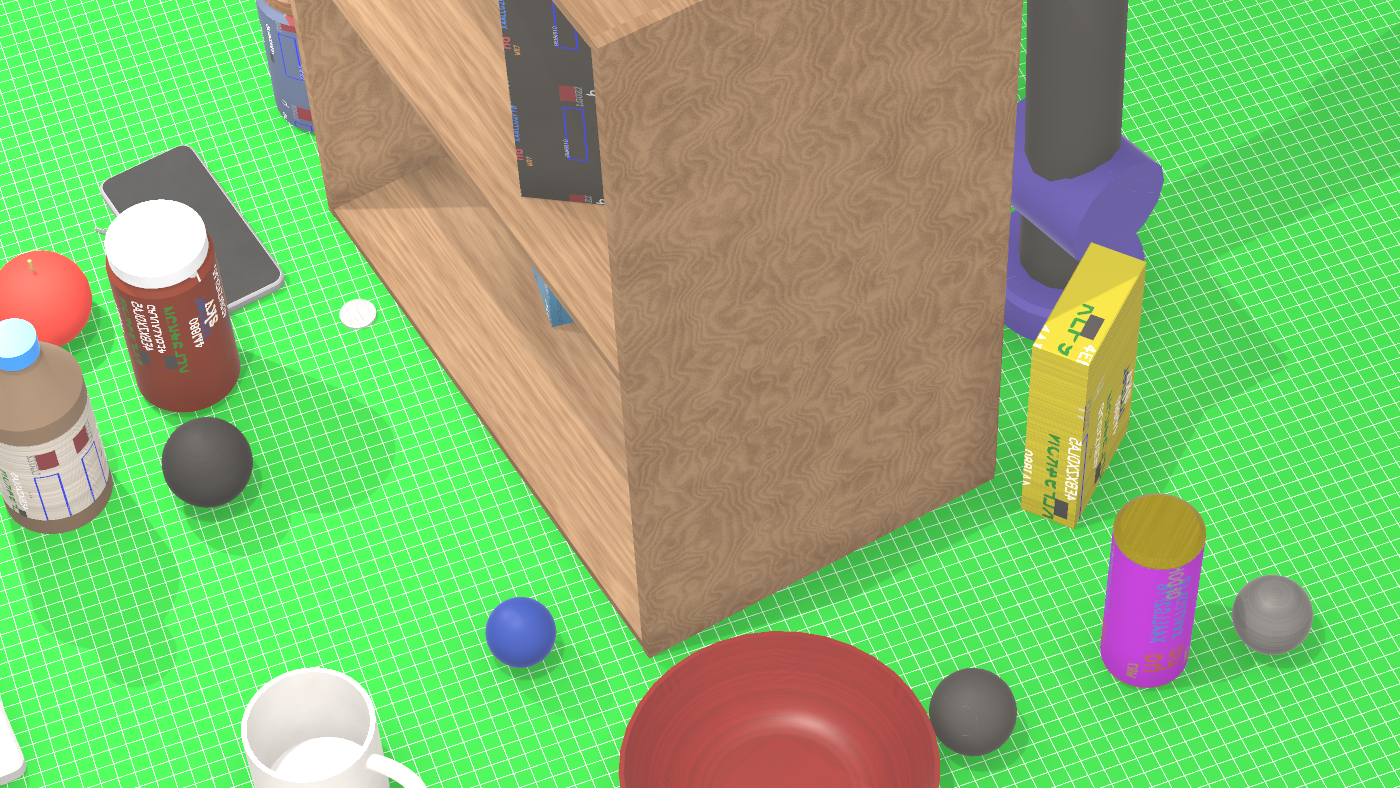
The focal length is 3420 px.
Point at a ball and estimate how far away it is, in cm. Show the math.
Position in the image: (1272, 614)
Edges: (1232, 615), (1312, 615)
Size in the image = 1312 - 1232 = 80 px
Actual size ~ 4.7 cm
Distance from the camera = focal length * actual size / size in the image = 3420 * 4.7 / 80 = 200.9 cm
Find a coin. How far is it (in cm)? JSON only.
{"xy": [357, 314], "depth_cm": 224.1}
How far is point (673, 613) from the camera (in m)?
2.05
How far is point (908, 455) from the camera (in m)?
2.07
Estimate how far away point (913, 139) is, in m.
1.84
